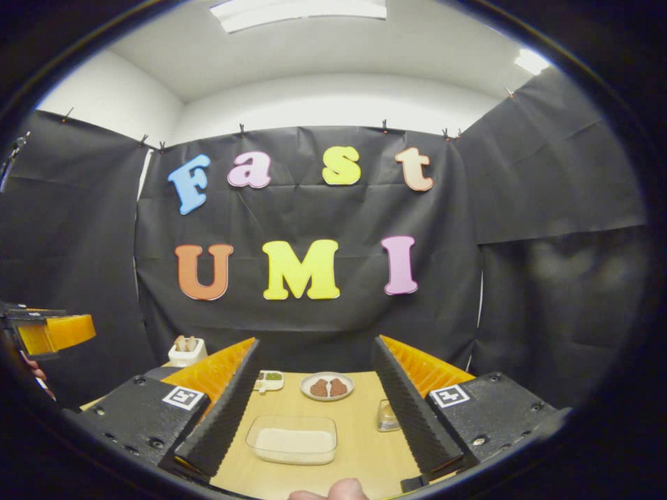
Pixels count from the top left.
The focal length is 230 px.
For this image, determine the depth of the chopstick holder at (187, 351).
0.649 m.

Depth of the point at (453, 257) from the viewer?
1.078 m.

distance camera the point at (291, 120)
1.188 m.

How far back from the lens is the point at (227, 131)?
1.109 m.

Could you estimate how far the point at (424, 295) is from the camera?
1.049 m.

